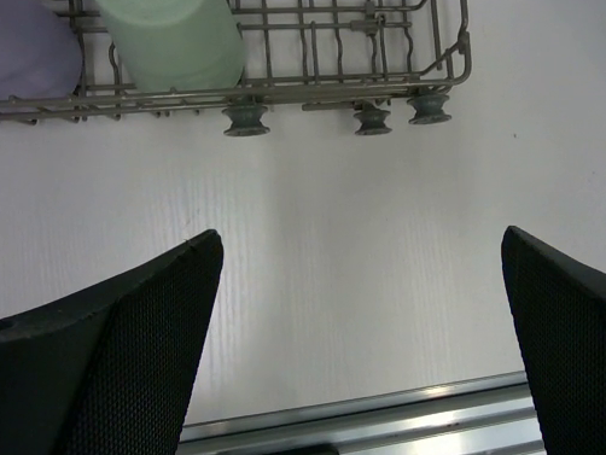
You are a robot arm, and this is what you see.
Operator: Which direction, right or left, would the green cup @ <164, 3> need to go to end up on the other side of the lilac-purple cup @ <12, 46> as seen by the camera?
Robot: left
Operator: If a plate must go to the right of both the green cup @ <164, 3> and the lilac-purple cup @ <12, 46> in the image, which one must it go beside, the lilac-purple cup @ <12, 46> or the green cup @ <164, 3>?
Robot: the green cup
